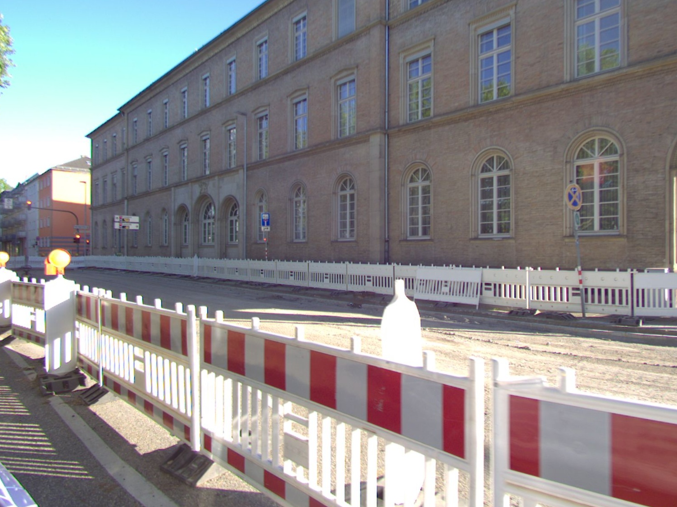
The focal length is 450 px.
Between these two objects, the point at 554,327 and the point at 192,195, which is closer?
the point at 554,327

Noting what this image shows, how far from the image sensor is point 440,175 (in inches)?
612

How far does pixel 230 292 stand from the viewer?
1921 centimetres

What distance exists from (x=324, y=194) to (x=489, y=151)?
779 cm

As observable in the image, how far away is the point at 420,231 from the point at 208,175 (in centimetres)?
1665

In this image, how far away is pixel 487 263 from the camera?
46.8ft

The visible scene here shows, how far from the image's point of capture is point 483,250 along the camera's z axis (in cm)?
1435

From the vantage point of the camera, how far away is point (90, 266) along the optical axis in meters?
40.2

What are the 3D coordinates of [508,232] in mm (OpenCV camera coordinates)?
(5374, -641, 14108)

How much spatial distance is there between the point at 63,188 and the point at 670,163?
6862cm

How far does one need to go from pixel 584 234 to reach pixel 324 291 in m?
8.94

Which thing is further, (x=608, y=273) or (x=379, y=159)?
(x=379, y=159)

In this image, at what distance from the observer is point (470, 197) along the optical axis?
14667 mm

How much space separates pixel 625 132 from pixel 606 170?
1184mm

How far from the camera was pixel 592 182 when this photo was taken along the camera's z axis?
12479 millimetres

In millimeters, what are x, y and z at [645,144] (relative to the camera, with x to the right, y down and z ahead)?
(7654, -2649, 11011)

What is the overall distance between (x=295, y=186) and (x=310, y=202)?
57.1 inches

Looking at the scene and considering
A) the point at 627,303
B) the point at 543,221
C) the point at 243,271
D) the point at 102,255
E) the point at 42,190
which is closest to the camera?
the point at 627,303

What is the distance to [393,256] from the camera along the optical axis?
17.2m

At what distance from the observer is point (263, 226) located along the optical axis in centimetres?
2201

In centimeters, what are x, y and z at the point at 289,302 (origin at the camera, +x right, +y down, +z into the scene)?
(-167, 162, 1528)

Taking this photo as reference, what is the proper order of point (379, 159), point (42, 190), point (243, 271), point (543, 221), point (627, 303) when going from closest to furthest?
1. point (627, 303)
2. point (543, 221)
3. point (379, 159)
4. point (243, 271)
5. point (42, 190)

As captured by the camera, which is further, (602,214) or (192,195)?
(192,195)
